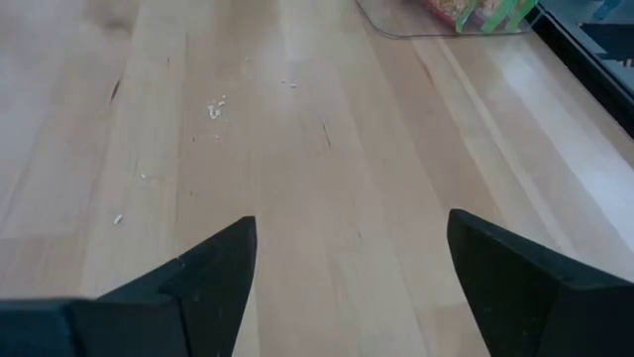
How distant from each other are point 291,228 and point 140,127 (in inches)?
5.37

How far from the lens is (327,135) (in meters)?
0.260

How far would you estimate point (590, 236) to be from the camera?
0.799 ft

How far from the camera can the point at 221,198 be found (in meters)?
0.214

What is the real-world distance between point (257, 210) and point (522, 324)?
16.5cm

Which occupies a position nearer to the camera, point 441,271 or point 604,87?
point 441,271

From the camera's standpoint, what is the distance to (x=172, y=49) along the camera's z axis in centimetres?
28.9

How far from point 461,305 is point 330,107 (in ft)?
0.586

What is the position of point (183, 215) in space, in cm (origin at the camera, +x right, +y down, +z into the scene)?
(-8.4, 2.3, 20.4)

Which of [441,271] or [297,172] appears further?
[297,172]

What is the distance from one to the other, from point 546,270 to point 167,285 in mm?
77

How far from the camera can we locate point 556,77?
1.178 ft

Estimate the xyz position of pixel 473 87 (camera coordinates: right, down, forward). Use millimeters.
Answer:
(160, -93, 325)

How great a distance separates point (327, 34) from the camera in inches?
13.29

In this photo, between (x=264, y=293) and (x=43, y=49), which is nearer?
(x=264, y=293)

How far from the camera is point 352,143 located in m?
0.259

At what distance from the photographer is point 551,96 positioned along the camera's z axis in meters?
0.337
